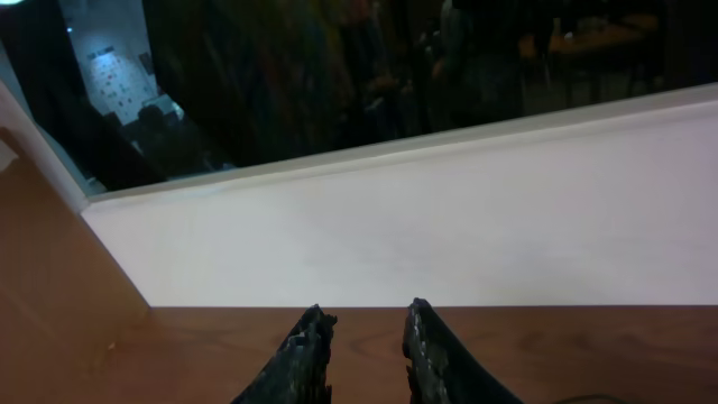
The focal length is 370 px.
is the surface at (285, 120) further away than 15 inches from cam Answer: Yes
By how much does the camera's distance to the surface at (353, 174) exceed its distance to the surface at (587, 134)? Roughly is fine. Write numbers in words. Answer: Five inches
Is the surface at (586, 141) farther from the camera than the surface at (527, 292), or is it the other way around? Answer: The surface at (527, 292)
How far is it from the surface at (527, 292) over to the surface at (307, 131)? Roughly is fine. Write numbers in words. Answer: Twenty-one inches
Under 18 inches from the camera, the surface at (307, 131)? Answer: No
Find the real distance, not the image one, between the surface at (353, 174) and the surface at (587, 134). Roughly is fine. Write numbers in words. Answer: Fifteen inches
